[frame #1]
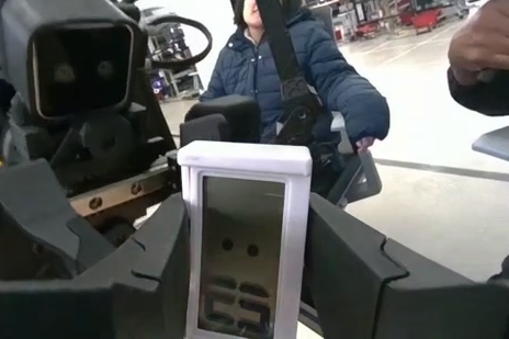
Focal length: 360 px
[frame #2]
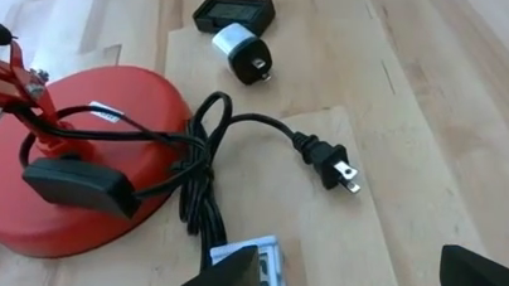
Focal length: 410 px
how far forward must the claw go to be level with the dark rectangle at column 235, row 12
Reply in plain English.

Projected onto the approach axis, the distance from the fingertips to the dark rectangle at column 235, row 12 comes to 268 mm.

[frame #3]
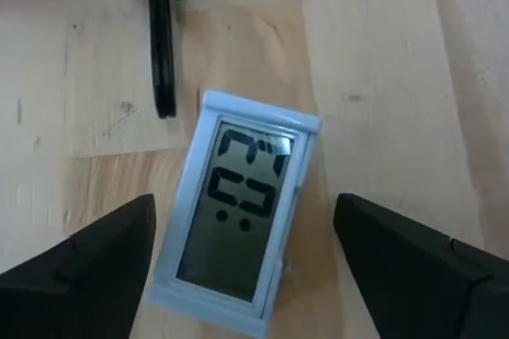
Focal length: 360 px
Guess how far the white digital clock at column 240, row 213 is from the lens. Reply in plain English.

The white digital clock at column 240, row 213 has a depth from the camera of 97 mm.

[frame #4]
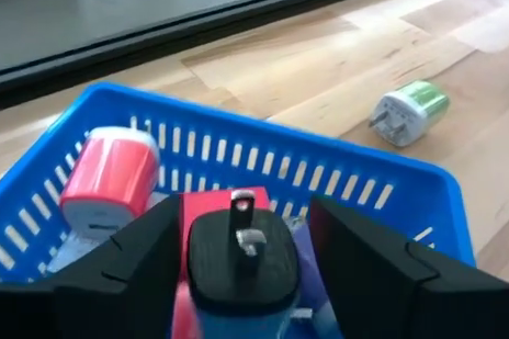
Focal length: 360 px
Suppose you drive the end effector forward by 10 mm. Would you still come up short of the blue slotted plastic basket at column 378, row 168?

yes

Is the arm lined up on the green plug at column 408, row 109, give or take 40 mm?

no

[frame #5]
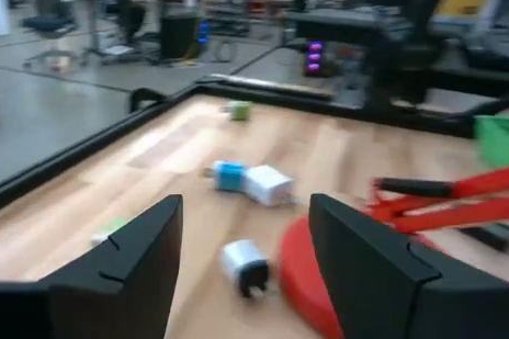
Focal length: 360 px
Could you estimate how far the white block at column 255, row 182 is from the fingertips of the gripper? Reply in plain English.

The straight-line distance between the gripper tips and the white block at column 255, row 182 is 291 mm.

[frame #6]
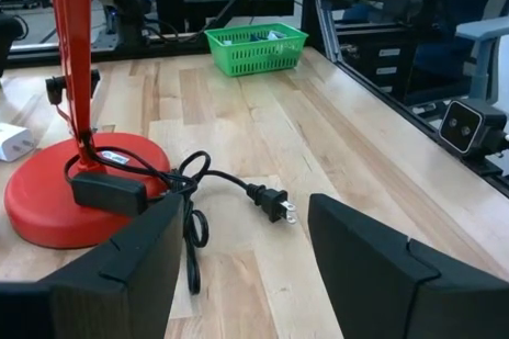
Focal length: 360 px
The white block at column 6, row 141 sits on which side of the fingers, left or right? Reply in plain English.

To line up with the white block at column 6, row 141, the gripper must shift left.

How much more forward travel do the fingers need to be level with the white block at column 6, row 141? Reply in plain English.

Along the tool axis, the white block at column 6, row 141 sits beyond the tool tip by 259 mm.

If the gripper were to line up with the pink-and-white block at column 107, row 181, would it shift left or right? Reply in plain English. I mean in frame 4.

The pink-and-white block at column 107, row 181 lies to the gripper's left.

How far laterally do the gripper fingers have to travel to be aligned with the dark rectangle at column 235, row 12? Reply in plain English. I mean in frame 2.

Centering the tool tip on the dark rectangle at column 235, row 12 calls for a sideways translation of 78 mm to the left.

